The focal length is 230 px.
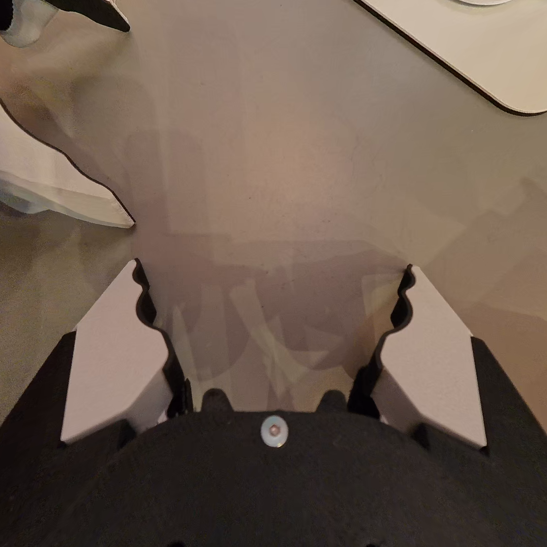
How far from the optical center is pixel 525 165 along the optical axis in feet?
0.501

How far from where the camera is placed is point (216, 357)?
13.1cm

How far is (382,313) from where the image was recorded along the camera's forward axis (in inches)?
5.35

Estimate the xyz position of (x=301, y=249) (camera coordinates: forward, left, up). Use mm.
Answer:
(142, -17, 15)

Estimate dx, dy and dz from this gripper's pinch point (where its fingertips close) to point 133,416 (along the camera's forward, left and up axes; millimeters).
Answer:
(-96, 35, -50)

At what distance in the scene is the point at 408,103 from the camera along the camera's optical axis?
0.160 m

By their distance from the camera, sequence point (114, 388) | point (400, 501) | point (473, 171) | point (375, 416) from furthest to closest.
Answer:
point (473, 171) → point (375, 416) → point (114, 388) → point (400, 501)

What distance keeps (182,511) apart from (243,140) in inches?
6.84

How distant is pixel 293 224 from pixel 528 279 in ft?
0.481

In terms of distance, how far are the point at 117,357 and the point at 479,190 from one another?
8.39 inches

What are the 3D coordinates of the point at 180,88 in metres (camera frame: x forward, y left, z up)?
(0.160, 0.065, 0.129)

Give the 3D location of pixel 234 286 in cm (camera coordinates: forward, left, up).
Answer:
(13.8, 2.3, -0.8)

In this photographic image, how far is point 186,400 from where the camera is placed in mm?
127

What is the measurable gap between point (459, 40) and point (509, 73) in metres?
0.042

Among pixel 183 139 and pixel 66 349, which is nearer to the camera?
pixel 66 349

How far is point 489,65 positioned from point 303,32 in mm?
133

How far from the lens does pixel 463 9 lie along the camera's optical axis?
168 mm

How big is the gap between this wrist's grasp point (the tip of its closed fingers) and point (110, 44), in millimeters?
191

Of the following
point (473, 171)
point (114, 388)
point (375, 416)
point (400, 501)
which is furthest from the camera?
point (473, 171)

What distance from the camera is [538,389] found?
12.9 cm

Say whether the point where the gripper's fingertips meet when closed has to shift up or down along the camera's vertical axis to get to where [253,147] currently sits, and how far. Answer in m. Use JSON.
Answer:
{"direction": "up", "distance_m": 0.069}

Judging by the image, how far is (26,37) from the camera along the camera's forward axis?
0.147 metres

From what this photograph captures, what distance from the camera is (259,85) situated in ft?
0.530

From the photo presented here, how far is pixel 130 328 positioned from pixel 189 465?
50 millimetres

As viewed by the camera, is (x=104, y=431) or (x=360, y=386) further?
(x=360, y=386)

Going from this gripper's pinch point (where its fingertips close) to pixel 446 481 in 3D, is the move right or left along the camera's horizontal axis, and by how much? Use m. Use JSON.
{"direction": "right", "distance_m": 0.032}

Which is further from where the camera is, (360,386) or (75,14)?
(75,14)
